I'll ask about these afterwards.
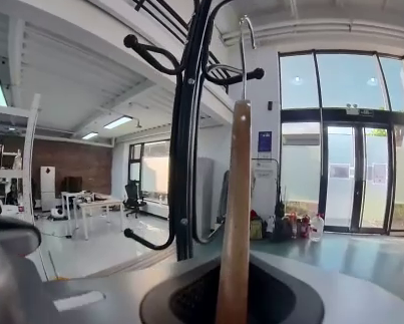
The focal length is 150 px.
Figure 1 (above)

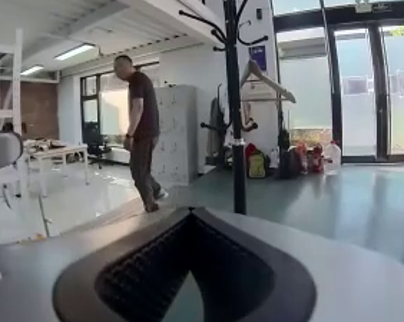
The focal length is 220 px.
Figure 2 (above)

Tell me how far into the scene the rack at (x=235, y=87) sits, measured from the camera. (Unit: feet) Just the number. 2.4
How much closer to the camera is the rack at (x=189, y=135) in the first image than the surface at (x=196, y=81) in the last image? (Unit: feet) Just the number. 11.6
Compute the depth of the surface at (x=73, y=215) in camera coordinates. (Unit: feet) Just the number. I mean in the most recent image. 8.6
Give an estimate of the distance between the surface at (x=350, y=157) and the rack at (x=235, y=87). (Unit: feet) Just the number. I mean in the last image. 11.4
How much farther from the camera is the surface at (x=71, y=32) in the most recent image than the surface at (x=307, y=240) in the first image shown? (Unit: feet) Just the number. 1.7
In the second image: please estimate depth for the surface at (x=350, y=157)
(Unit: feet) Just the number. 10.8
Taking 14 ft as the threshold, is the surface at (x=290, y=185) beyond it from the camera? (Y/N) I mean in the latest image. N
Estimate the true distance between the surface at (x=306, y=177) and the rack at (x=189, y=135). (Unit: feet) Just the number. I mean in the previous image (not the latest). 10.3
